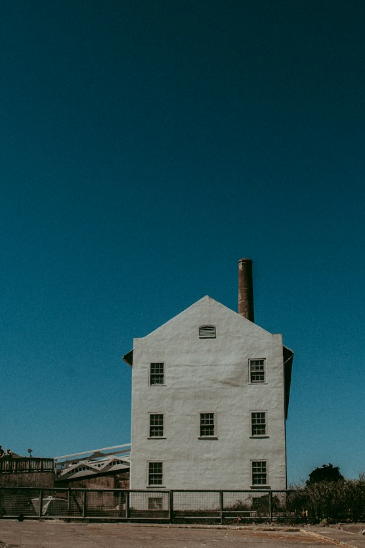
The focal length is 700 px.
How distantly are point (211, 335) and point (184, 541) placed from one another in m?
20.1

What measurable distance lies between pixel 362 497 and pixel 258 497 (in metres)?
5.33

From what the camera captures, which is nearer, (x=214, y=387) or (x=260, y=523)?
(x=260, y=523)

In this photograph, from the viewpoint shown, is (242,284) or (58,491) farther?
(242,284)

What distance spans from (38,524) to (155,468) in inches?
595

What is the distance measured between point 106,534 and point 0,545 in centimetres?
519

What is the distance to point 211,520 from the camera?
83.9 ft

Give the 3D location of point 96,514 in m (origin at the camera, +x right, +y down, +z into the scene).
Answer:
(-3.02, 8.62, 25.88)

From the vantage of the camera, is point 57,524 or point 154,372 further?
point 154,372

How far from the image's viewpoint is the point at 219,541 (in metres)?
18.5

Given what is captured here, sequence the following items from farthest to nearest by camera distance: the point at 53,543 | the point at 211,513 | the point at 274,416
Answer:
the point at 274,416 → the point at 211,513 → the point at 53,543

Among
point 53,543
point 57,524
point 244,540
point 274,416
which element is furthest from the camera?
point 274,416

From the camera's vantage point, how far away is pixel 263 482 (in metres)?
35.2

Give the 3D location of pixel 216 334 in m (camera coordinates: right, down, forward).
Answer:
(1.89, 3.26, 37.67)

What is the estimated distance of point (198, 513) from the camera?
2647 cm

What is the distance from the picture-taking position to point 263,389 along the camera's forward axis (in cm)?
3629

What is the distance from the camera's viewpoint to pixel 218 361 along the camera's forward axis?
122 ft

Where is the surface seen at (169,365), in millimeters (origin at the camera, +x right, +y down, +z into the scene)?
(-667, 4866, 37599)

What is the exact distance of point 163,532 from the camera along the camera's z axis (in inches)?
843

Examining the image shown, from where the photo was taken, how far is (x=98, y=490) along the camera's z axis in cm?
2578

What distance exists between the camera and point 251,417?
35910 millimetres

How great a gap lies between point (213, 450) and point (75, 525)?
47.0 feet

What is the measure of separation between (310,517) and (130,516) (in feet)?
21.6
